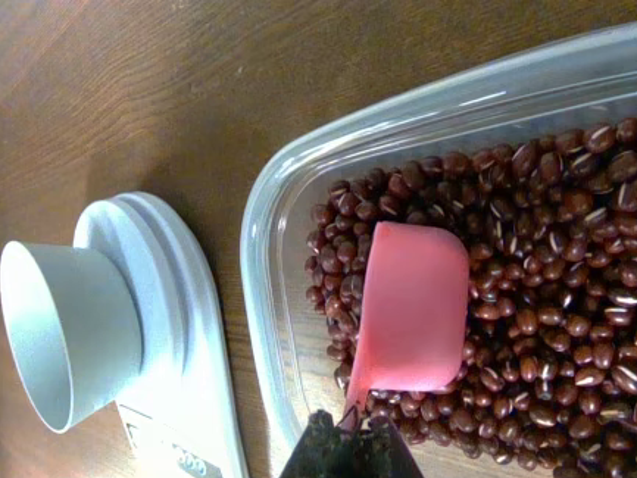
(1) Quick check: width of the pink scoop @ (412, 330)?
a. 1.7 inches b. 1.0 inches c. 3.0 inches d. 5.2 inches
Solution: b.
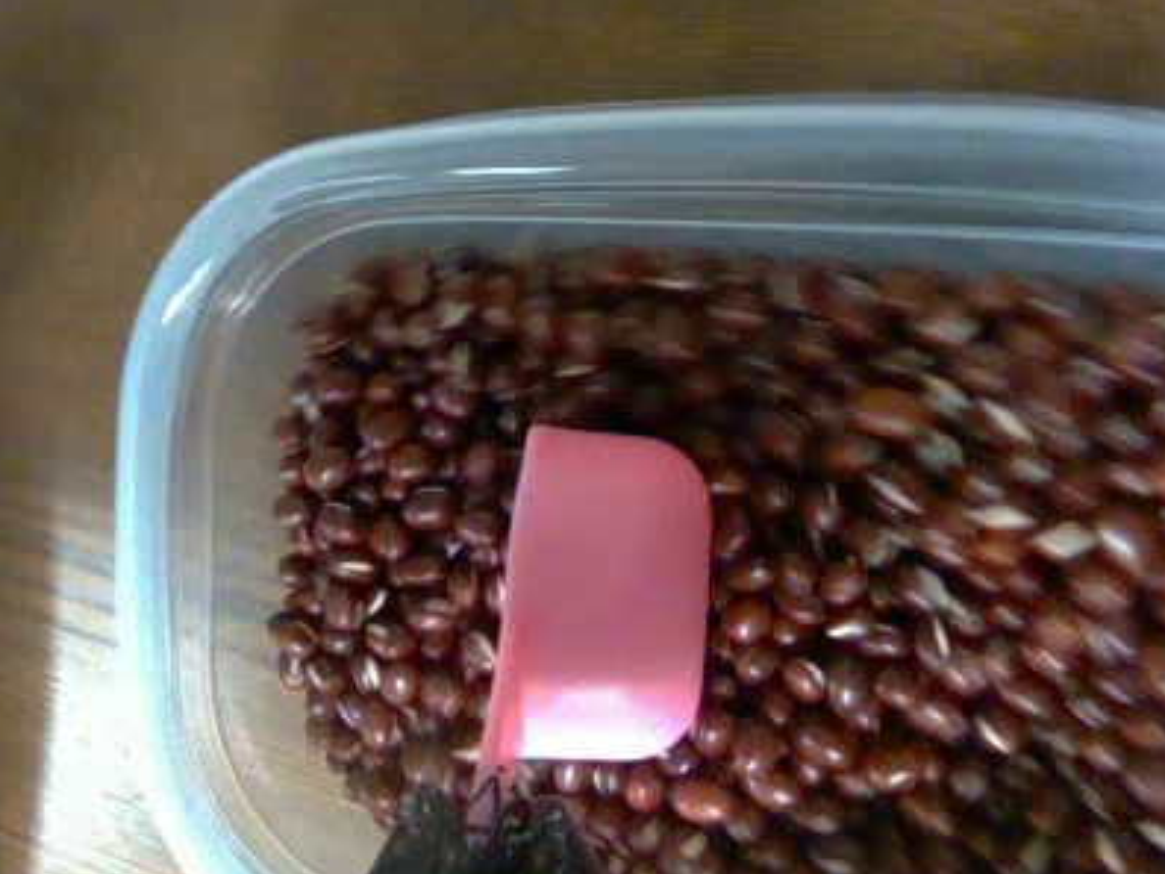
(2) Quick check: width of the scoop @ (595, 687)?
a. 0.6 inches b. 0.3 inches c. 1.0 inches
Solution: c.
